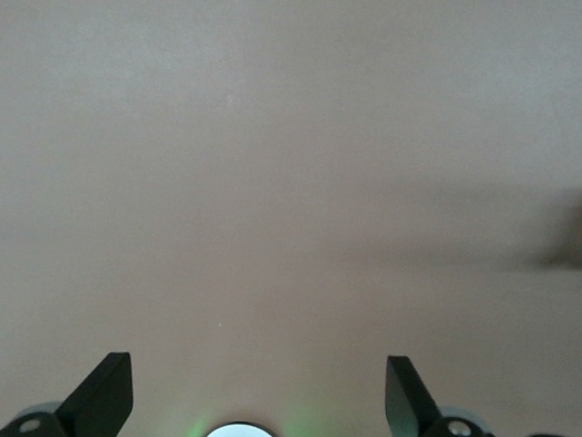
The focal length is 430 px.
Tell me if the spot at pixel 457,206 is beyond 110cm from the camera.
no

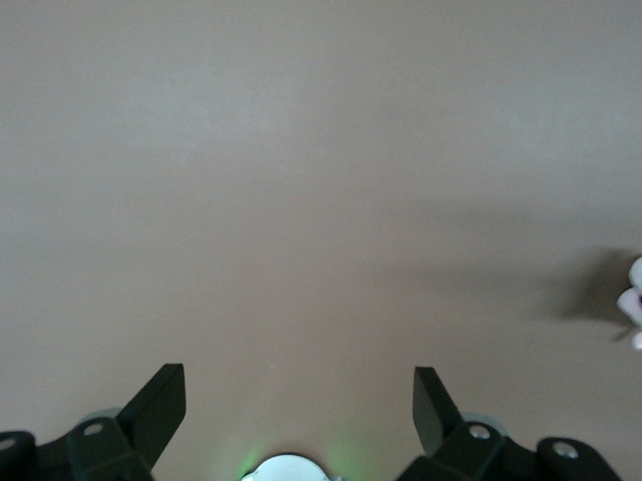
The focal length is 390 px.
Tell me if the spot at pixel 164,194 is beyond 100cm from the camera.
no

